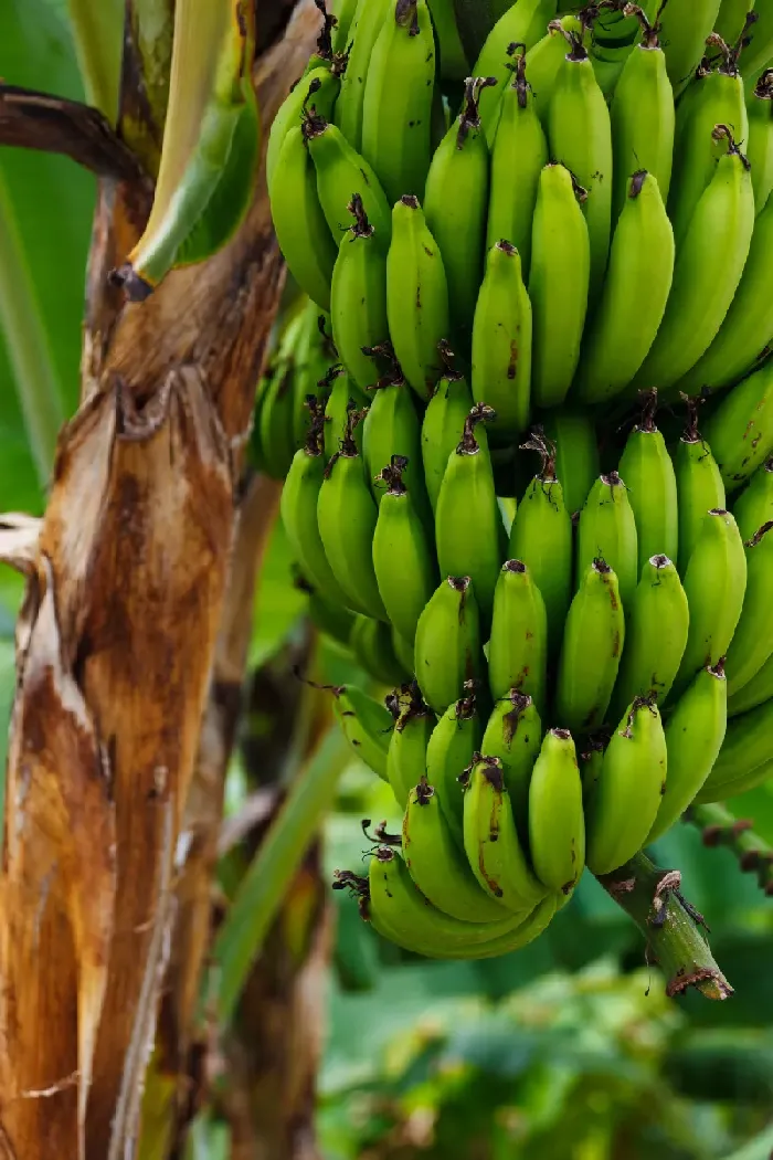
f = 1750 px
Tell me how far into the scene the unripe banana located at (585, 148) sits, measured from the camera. 908 millimeters.
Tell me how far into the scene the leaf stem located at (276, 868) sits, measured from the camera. 1562 millimeters.
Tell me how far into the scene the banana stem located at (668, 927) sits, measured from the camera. 891 millimeters.
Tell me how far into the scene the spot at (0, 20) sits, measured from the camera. 1394 millimeters.
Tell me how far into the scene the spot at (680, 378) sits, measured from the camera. 988 millimeters.
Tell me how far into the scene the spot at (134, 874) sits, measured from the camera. 1185 millimeters.
